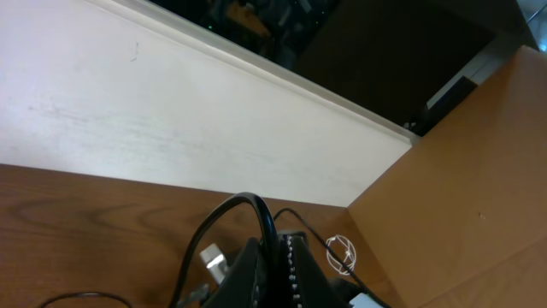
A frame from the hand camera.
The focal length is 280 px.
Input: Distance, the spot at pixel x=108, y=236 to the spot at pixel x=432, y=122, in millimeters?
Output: 1004mm
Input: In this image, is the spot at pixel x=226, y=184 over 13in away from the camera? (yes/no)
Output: yes
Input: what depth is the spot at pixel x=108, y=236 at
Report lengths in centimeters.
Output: 52.6cm
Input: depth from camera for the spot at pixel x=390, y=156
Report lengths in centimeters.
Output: 98.2cm
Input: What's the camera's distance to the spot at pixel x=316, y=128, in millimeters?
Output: 743mm
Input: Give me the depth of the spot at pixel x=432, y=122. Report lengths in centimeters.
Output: 96.2cm
